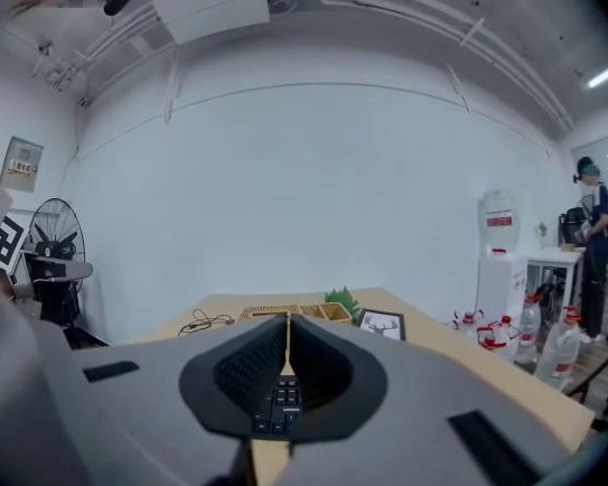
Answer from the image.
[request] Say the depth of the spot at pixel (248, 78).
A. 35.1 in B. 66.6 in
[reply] A
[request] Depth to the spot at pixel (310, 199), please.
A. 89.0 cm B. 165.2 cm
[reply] A
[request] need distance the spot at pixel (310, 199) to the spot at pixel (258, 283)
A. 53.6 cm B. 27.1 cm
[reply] A
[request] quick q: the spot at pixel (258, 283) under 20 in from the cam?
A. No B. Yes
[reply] A
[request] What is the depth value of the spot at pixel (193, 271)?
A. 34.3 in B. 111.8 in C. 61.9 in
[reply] A
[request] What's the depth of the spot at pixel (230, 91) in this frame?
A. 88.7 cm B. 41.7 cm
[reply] A
